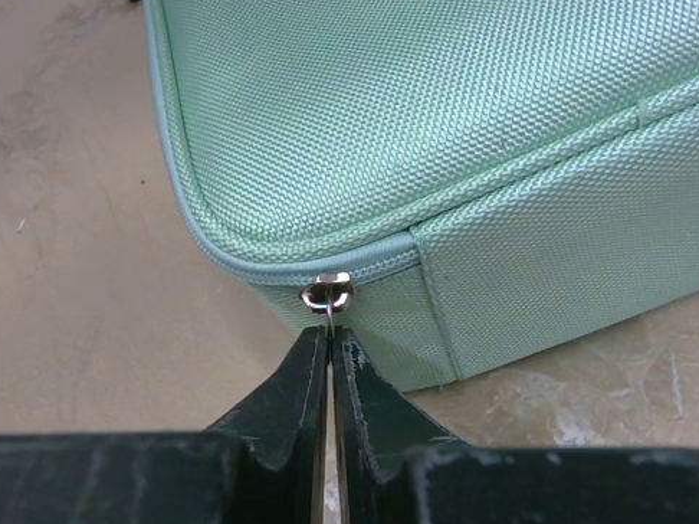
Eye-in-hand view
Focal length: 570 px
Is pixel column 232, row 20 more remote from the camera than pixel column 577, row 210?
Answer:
Yep
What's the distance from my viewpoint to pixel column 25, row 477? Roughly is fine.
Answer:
32 millimetres
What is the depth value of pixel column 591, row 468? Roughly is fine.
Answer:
33 millimetres
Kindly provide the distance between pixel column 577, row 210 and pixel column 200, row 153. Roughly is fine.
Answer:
95 millimetres
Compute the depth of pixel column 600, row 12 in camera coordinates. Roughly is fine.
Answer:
131 millimetres
